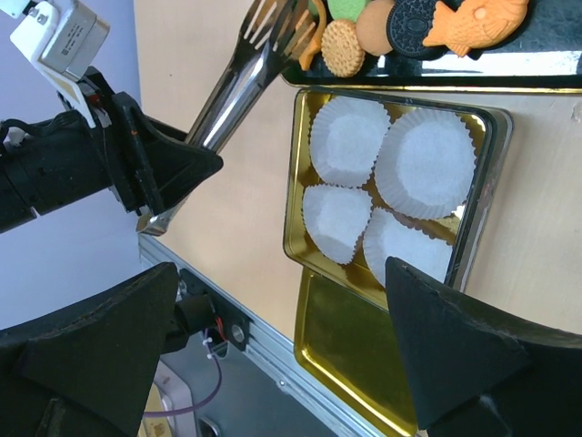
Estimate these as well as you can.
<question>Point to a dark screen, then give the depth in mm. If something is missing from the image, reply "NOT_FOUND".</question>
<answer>NOT_FOUND</answer>
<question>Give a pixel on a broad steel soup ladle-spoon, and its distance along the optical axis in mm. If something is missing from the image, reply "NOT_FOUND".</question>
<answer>NOT_FOUND</answer>
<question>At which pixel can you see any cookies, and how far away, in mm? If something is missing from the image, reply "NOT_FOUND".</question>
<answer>[343, 46], 312 millimetres</answer>
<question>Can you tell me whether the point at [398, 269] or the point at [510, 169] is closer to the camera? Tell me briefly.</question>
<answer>The point at [398, 269], I think.</answer>
